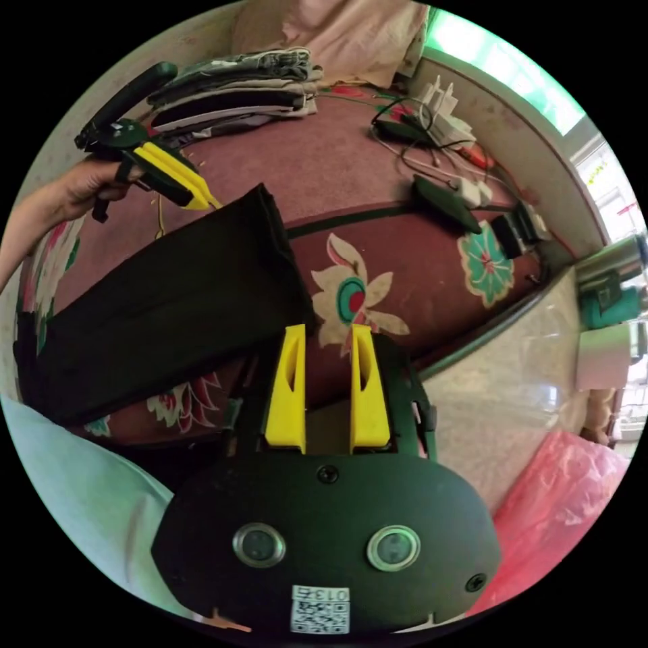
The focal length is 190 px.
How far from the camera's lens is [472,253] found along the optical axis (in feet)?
1.048

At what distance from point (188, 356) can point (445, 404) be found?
0.330 meters

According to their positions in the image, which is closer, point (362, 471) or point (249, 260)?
point (362, 471)

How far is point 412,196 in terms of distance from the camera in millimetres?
313

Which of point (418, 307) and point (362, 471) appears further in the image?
point (418, 307)

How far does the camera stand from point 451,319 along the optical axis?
0.303 meters

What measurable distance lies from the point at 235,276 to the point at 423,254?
1.051ft

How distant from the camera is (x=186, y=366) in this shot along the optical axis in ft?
0.793

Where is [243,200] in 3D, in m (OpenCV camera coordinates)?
(-0.143, -0.223, 0.266)

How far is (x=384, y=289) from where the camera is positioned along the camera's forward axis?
29.1 cm

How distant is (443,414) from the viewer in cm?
13.6

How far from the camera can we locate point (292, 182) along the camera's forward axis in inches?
11.62

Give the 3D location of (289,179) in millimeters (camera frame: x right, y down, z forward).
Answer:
(-71, -289, 296)

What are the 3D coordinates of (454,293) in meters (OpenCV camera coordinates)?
(0.243, -0.066, 0.307)

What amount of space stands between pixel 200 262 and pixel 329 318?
228mm

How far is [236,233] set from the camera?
264mm

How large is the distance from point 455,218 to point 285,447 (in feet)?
1.426

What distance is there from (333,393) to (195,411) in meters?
0.229

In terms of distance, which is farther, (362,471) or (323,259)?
(323,259)

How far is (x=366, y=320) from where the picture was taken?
0.285 m

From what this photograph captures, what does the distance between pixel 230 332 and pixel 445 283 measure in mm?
374
